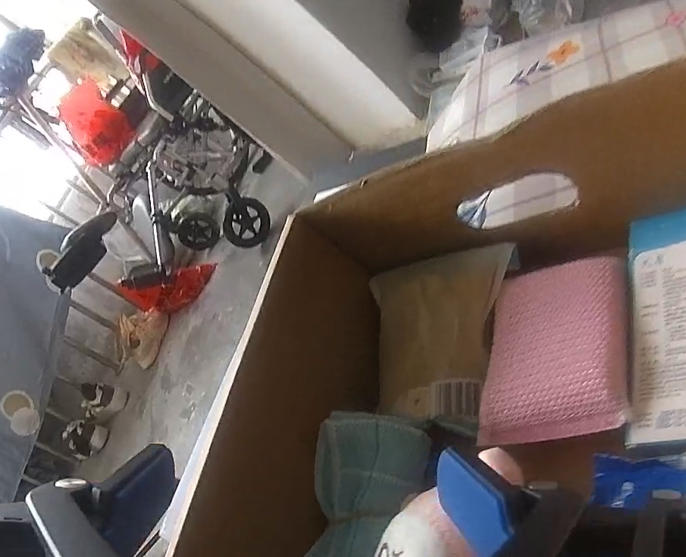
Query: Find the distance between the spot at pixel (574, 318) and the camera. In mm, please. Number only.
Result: 294
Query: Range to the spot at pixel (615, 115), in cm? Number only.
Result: 26.3
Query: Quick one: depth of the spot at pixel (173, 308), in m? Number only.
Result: 2.124
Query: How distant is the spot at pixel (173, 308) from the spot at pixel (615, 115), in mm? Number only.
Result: 2031
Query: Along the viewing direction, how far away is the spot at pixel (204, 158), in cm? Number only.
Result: 182.7
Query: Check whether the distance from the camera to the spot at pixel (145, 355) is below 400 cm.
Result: Yep
